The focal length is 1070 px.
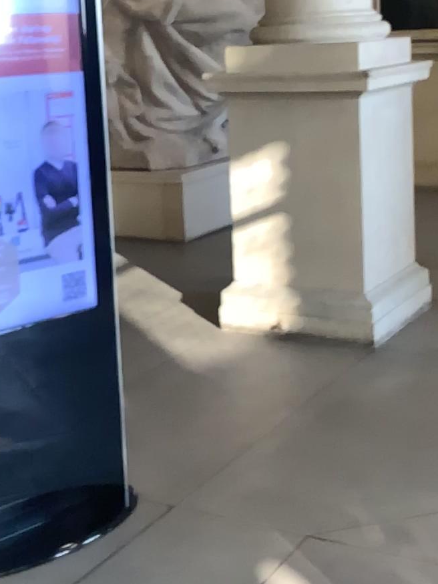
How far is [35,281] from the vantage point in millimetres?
3380

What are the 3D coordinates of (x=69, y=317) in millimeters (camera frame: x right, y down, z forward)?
(-474, 77, 3442)

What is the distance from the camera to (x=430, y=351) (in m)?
5.02

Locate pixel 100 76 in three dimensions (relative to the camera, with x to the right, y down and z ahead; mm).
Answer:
(-466, -841, 4128)

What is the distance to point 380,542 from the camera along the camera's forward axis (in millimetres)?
3280

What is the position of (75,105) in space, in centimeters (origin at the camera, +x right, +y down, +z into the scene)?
(-45, -58, 333)

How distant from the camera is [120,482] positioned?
3.57 m

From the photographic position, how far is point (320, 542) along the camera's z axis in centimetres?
330

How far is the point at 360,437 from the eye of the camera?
161 inches

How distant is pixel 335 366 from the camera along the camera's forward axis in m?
4.93

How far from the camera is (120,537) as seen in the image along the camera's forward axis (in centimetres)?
339

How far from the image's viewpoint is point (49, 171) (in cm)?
333
